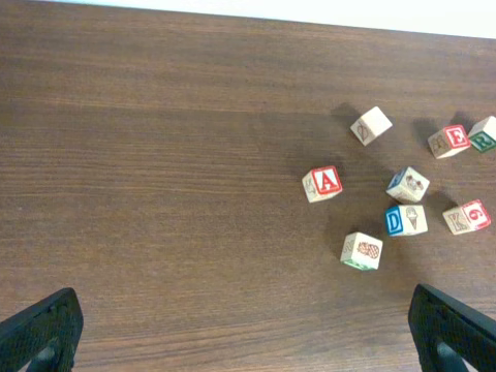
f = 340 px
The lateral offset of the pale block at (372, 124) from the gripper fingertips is 151 mm to the right.
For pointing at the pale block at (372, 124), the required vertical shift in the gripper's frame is down.
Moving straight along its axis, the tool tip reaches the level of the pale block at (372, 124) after 327 mm.
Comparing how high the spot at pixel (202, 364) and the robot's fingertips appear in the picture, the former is lower.
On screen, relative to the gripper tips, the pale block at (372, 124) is higher.
